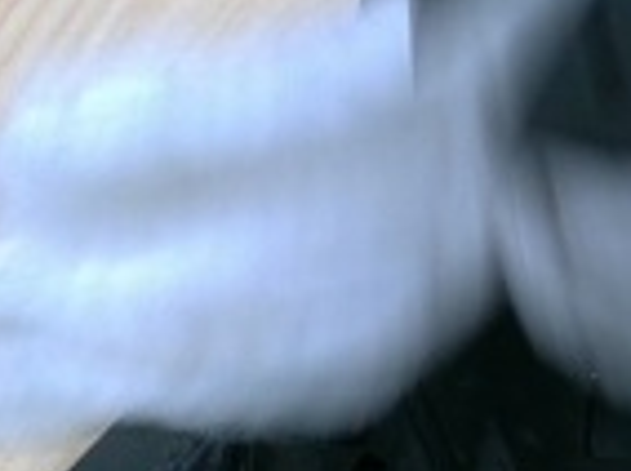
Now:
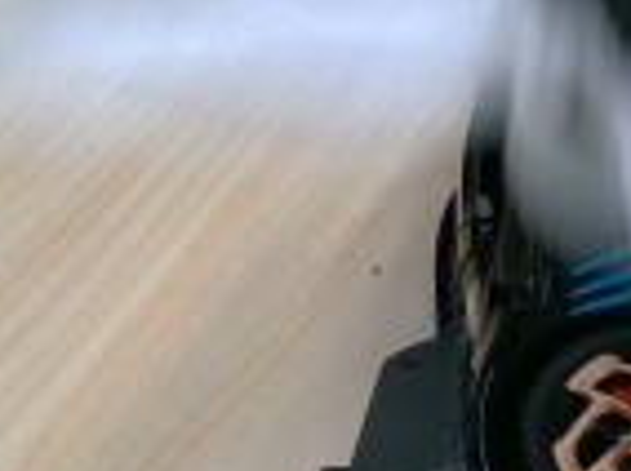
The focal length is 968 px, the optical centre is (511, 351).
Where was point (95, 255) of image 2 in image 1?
out of view
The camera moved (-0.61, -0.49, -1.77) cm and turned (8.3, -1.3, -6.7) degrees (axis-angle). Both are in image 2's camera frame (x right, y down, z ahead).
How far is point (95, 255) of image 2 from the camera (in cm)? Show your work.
Match in image 1: out of view, so can't triangulate
Depth ≈ 18.7 cm
